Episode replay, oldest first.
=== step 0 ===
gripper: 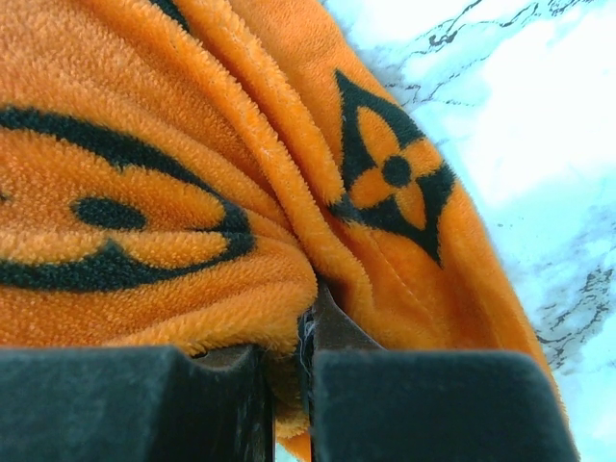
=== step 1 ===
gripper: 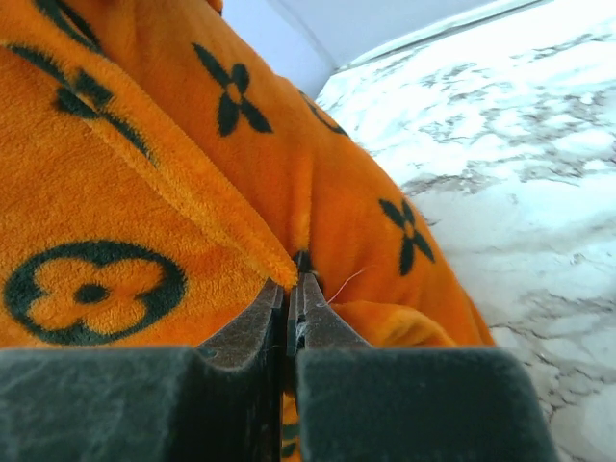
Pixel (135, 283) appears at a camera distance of 14 centimetres.
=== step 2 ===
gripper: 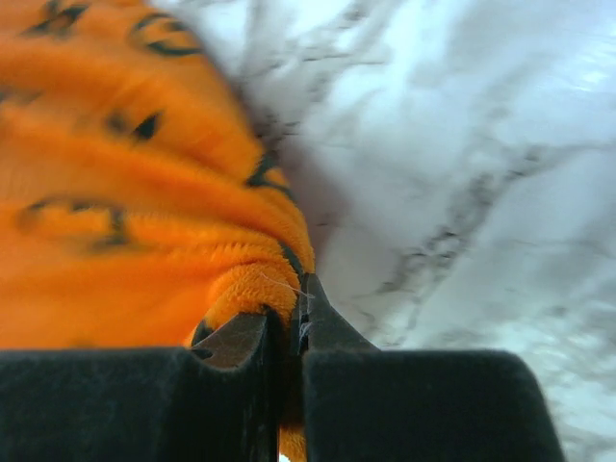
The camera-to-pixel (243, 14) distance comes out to 22 centimetres.
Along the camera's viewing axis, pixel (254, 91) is 23 centimetres out.
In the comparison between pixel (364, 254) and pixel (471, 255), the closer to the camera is pixel (471, 255).
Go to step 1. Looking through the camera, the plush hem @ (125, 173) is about 13 centimetres away.
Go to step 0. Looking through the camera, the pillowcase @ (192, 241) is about 10 centimetres away.
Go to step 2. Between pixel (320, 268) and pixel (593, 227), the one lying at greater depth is pixel (320, 268).
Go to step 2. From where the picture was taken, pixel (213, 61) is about 25 centimetres away.
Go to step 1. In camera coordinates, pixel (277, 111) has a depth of 16 centimetres.
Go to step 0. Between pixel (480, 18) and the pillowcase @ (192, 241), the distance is 12 centimetres.
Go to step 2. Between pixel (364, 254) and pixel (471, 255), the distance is 6 centimetres.
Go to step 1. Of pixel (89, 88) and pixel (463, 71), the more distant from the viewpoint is pixel (463, 71).
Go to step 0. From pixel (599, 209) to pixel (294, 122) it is 10 centimetres.
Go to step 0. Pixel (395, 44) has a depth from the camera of 14 centimetres.
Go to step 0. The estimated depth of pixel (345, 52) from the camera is 14 centimetres.
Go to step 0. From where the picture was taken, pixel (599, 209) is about 11 centimetres away.
